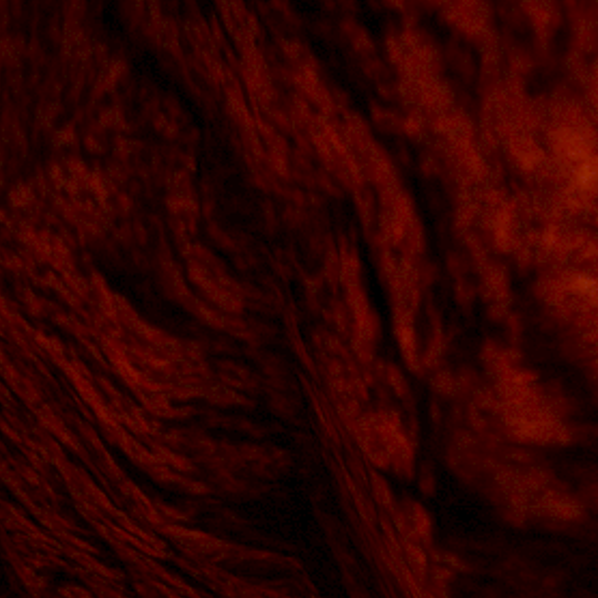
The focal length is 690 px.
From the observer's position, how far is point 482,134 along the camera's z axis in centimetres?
120

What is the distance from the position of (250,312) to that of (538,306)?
98 centimetres

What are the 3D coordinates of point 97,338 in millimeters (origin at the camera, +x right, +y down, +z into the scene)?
(-669, 141, 2249)

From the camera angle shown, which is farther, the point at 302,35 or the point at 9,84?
the point at 9,84

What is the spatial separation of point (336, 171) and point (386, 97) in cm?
22

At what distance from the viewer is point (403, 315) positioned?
140 centimetres

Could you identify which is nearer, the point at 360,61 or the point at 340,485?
the point at 360,61

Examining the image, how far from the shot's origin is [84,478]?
9.77 ft

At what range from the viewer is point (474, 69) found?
3.82ft

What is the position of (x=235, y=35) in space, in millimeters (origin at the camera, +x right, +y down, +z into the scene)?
(-142, -537, 1583)

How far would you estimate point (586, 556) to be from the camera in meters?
1.23

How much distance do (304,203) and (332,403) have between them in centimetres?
47

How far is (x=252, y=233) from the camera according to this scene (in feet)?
6.03

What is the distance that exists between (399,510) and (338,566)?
43.4 inches

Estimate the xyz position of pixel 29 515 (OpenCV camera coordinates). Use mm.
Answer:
(-1431, 1141, 3402)

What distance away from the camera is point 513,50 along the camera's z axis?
1113 millimetres

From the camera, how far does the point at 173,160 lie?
1928mm

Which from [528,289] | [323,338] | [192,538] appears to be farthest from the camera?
[192,538]

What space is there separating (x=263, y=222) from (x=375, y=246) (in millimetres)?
412

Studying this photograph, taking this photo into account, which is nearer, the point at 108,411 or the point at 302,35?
the point at 302,35

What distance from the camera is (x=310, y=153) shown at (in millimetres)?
1541

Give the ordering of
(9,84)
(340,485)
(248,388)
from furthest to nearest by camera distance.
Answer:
(9,84) > (248,388) > (340,485)

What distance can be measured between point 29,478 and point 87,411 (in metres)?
1.06
